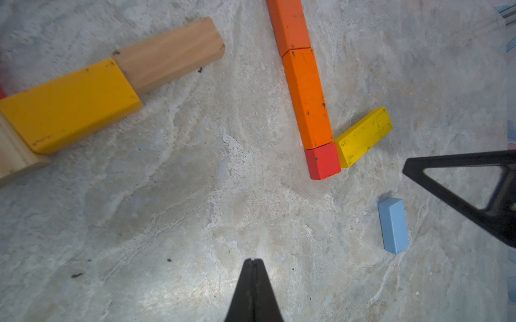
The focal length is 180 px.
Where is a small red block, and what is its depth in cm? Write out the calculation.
Location: (322, 161)
Endpoints: (319, 146), (327, 177)
Span in the image = √((327 − 319)² + (177 − 146)²) = 32 px
Physical span ≈ 3.0 cm
Depth = focal length × physical span / span in the image = 180 × 3.0 / 32 = 16.9 cm
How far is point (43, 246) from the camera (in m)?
0.11
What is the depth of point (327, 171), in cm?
18.1
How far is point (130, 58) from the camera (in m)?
0.12
